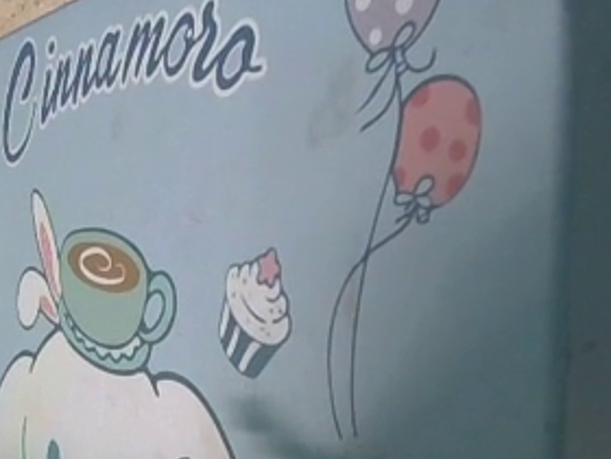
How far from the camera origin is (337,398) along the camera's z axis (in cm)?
9.4

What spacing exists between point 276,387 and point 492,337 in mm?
31

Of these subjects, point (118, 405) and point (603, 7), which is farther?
point (118, 405)

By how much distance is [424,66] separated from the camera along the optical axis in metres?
0.088

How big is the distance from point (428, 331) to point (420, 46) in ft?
0.094

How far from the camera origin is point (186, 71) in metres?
0.121

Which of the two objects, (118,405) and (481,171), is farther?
(118,405)

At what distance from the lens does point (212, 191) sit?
0.114 meters

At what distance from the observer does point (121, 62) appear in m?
0.134

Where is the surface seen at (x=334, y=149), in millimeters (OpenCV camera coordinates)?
(3, -9, 97)

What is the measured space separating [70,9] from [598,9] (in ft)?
0.317

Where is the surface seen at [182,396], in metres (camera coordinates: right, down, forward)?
(-0.017, 0.023, 0.117)

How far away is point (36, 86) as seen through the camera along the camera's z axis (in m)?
0.158

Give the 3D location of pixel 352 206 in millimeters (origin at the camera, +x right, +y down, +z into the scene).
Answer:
(5, -2, 94)

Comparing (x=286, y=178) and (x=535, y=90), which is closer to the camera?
(x=535, y=90)

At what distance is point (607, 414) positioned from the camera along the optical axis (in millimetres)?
81

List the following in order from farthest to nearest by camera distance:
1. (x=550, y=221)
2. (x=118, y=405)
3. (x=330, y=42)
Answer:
(x=118, y=405) → (x=330, y=42) → (x=550, y=221)

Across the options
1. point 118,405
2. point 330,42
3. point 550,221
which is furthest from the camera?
point 118,405

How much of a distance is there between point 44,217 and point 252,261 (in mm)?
62

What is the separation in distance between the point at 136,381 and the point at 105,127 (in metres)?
0.041

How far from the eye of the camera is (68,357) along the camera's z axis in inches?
5.65

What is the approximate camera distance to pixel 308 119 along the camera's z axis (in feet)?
0.329

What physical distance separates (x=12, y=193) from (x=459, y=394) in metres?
0.112
